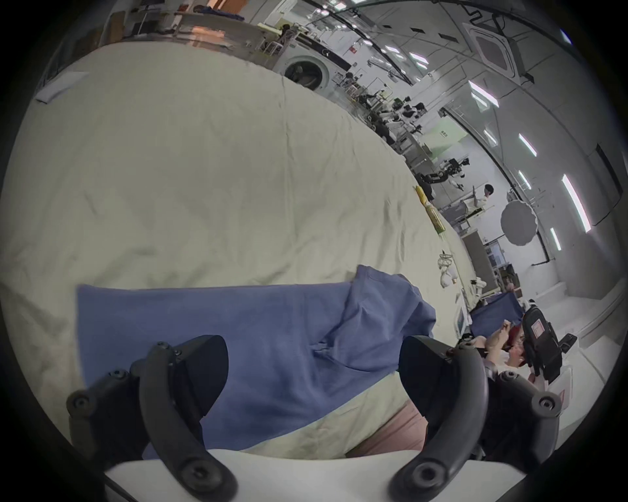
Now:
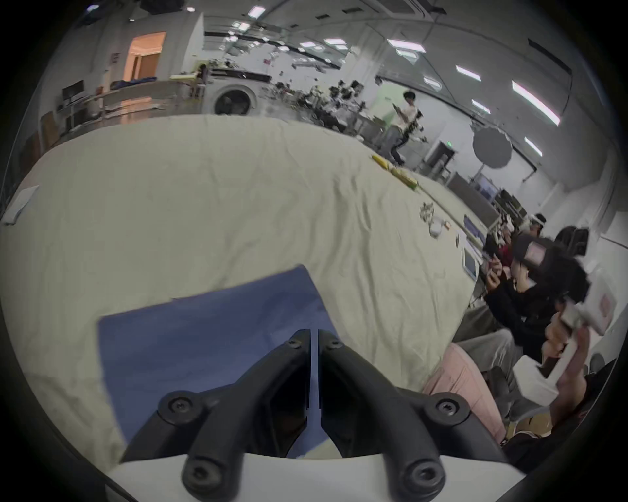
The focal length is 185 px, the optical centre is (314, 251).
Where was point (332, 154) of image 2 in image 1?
[387, 171]
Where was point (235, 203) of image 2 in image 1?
[306, 188]
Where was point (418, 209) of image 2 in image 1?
[438, 255]
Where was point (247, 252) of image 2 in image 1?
[309, 245]
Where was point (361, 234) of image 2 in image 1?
[395, 263]
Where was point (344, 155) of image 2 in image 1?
[396, 176]
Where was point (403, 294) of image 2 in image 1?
hidden
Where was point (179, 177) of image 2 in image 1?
[254, 131]
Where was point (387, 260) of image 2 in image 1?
hidden
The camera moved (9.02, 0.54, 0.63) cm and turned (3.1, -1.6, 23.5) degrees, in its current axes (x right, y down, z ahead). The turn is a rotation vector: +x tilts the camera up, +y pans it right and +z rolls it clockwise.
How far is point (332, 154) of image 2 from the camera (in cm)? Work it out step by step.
Same point in image 1: (387, 171)
Lens distortion: too large to triangulate
Estimated depth ≈ 64.3 cm
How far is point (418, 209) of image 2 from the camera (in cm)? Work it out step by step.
Same point in image 1: (438, 255)
Lens distortion: too large to triangulate
Estimated depth ≈ 63.1 cm
